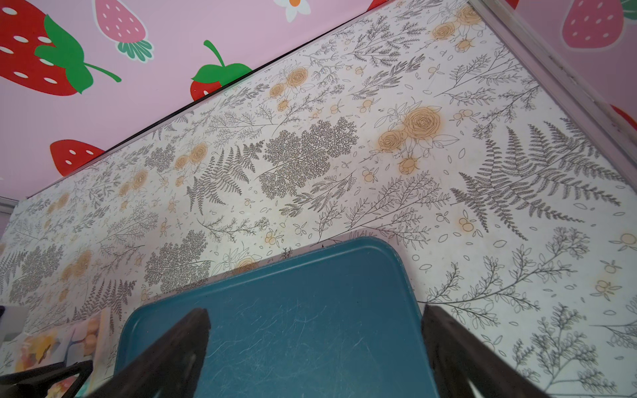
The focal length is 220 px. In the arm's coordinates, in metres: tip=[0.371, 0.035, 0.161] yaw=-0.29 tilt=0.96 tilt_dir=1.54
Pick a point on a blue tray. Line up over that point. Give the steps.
Blue tray: at (315, 319)
Where the gripper would land: (366, 316)
Error right in the image ≈ -0.052 m
Error up in the image ≈ -0.003 m
Image right, in the arm's axes = (cos(yaw), sin(yaw)) = (cos(-0.29), sin(-0.29)) = (0.958, -0.286)
Image up, in the arm's axes = (-sin(yaw), cos(yaw)) = (0.286, 0.958)
Move = error right × image right + error up × image up = -0.052 × (0.958, -0.286) + (-0.003) × (0.286, 0.958) = (-0.051, 0.012) m
New position = tip + move = (0.371, 0.035) + (-0.051, 0.012) = (0.320, 0.047) m
Distance to move = √((-0.051)² + 0.012²) = 0.052 m
Lined up to begin with (within 0.02 m)? 0.052 ≥ 0.02, so no
